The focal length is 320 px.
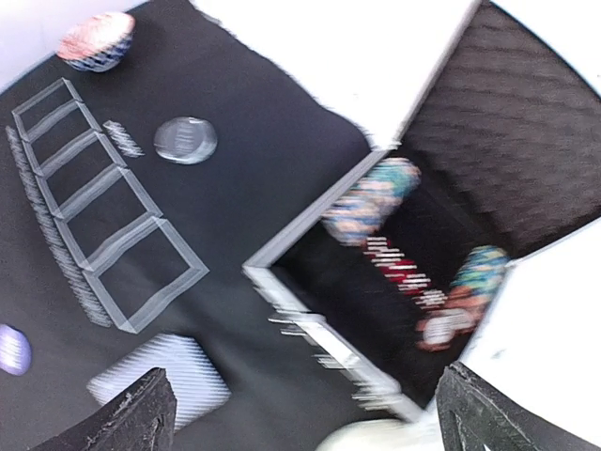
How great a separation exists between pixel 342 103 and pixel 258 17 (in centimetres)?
23.9

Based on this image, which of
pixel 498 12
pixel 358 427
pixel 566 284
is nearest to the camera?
pixel 498 12

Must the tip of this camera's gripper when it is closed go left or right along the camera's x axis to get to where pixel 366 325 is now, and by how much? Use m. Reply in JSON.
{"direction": "right", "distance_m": 0.057}

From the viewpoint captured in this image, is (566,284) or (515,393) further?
(566,284)

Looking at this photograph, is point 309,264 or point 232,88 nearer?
point 309,264

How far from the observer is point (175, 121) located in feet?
1.133

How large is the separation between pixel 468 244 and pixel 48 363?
0.449 m

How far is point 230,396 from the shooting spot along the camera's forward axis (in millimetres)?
246

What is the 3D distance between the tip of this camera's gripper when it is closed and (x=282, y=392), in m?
0.188

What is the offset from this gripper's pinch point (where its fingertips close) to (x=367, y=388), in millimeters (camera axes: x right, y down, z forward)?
(50, 77, 133)

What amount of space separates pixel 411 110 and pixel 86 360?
392 mm

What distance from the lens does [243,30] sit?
0.444 m

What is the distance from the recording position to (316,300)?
0.267m

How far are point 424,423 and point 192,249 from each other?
0.286 meters

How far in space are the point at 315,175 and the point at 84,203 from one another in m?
0.259

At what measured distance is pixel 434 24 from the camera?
284mm

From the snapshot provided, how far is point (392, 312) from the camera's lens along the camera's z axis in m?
0.285

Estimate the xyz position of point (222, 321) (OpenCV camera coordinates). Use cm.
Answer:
(-7.2, 8.7, 27.1)

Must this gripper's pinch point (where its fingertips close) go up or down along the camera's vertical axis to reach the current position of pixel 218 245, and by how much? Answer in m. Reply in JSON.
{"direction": "up", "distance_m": 0.032}

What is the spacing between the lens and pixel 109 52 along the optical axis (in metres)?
0.336

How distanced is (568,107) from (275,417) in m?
0.344

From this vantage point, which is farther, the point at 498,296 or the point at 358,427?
the point at 498,296

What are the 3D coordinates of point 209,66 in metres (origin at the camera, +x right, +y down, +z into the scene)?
(-0.128, -0.219, 0.394)

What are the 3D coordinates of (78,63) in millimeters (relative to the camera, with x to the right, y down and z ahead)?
(-302, -217, 321)

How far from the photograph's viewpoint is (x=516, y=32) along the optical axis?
0.528 feet

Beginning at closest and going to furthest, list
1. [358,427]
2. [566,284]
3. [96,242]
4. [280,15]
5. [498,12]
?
[498,12], [358,427], [96,242], [566,284], [280,15]

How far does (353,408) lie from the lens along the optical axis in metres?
0.257
